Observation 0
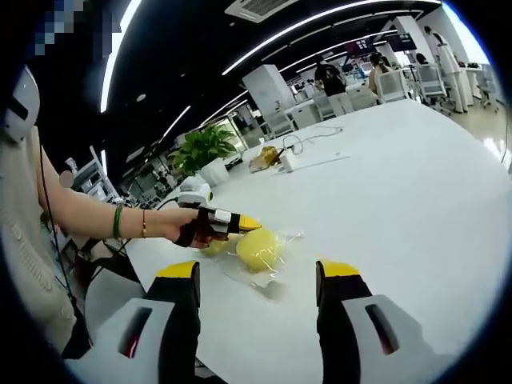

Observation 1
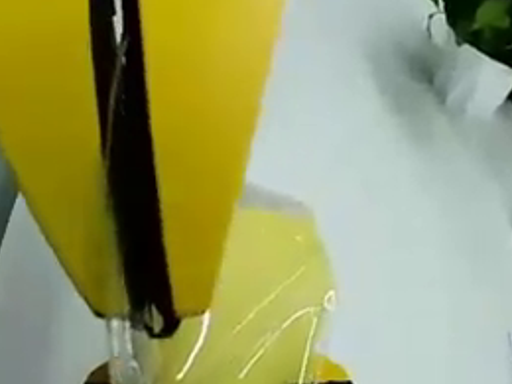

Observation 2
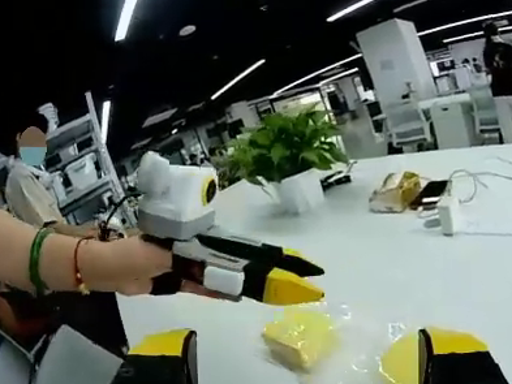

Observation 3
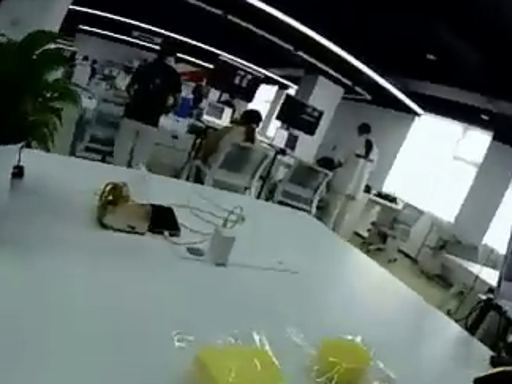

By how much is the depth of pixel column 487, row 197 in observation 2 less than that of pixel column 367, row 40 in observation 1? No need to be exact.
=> 0.31 metres.
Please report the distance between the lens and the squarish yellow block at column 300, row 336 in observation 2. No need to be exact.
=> Roughly 0.31 metres.
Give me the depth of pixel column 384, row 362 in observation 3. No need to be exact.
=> Roughly 0.48 metres.
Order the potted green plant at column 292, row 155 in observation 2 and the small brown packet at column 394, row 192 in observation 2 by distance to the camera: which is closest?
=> The small brown packet.
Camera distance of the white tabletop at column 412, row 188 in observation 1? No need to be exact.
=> Roughly 0.53 metres.
